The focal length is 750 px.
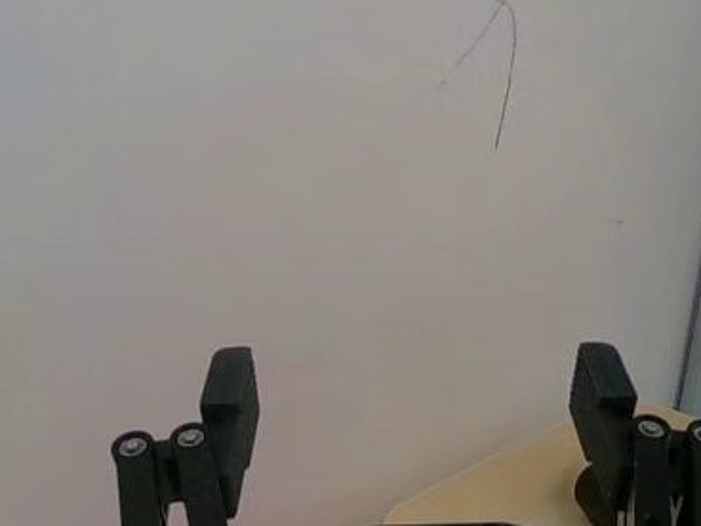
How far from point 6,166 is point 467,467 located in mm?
479

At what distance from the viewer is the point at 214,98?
417mm

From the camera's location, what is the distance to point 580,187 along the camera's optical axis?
0.701m

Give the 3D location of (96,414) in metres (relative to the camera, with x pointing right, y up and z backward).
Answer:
(-0.132, -0.079, -0.397)

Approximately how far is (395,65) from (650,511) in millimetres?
409

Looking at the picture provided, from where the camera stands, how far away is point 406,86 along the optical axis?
1.697ft

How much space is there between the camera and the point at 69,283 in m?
0.377

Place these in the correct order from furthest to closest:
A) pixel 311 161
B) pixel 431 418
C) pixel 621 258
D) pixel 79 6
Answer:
pixel 621 258, pixel 431 418, pixel 311 161, pixel 79 6

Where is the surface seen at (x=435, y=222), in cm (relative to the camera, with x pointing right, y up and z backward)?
(6.6, 3.1, -57.9)

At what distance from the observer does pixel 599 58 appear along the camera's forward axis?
2.198ft

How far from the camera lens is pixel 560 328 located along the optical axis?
735 millimetres

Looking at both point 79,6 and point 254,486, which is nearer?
point 79,6

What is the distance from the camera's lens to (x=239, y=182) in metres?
0.439

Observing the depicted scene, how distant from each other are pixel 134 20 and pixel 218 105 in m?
0.062

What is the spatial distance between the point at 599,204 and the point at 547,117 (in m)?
0.134

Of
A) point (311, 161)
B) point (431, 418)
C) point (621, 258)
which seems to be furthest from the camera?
point (621, 258)

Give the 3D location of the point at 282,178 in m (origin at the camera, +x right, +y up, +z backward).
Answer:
(-0.040, 0.051, -0.462)

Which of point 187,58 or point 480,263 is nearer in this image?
point 187,58

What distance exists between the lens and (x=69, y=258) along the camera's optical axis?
14.77 inches

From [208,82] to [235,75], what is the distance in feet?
0.057

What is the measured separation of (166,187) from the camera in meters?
0.407

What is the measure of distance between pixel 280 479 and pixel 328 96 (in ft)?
0.831
